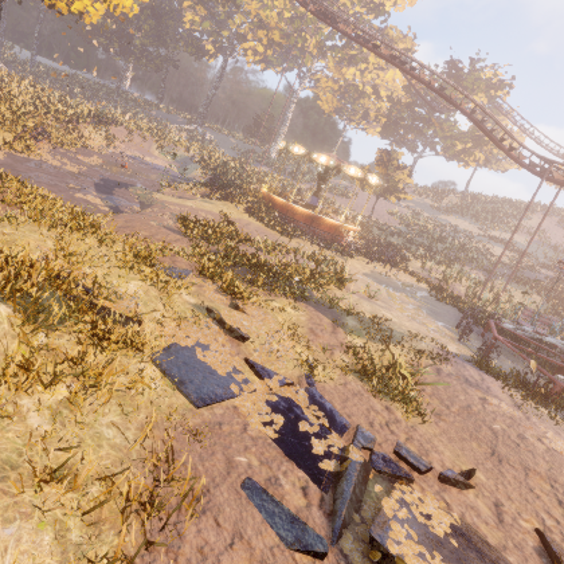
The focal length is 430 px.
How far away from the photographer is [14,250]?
749 centimetres

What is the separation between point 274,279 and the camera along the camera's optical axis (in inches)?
553

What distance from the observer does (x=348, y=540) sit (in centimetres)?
569

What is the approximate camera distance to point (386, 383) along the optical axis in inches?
412

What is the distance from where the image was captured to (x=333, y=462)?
6.85 m

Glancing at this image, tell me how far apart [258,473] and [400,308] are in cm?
1414

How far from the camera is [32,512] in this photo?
4.07 meters

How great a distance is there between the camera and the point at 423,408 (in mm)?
10530

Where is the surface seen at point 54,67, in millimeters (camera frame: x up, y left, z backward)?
(38794, 41102, -69295)

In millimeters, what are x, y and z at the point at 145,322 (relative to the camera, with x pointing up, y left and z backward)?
(-772, 2686, -8234)

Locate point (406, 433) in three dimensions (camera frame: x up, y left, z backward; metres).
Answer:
(-2.84, -2.31, -9.06)

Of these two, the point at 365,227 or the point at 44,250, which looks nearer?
the point at 44,250

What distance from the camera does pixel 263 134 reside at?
65615 mm

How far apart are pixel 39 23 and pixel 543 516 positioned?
77460mm

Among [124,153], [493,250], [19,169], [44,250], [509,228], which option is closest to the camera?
[44,250]

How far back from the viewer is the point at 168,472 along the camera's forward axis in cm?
521

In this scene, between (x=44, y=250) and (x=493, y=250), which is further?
(x=493, y=250)

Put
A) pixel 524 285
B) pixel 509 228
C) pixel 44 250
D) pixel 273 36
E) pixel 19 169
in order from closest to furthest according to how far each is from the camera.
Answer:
pixel 44 250
pixel 19 169
pixel 524 285
pixel 273 36
pixel 509 228

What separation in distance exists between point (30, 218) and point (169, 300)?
369 cm

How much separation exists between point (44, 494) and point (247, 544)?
7.24 ft

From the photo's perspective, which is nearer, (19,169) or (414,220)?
(19,169)

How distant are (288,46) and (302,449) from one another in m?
67.5

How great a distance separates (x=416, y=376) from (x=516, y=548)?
410 cm
